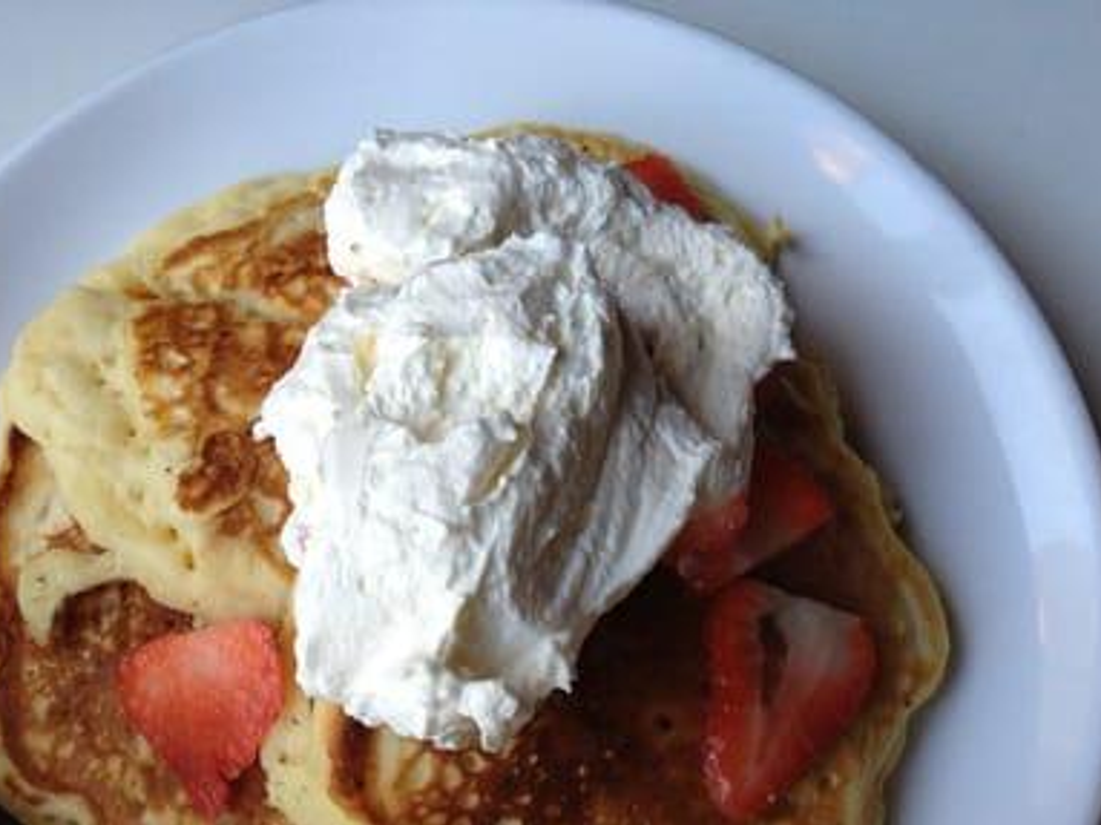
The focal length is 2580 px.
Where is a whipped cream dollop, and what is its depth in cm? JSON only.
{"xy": [504, 421], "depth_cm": 44.2}
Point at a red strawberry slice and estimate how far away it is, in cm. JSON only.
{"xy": [777, 691], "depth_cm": 50.6}
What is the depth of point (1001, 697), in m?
0.519
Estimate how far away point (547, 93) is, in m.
0.559
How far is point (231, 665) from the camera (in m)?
0.497
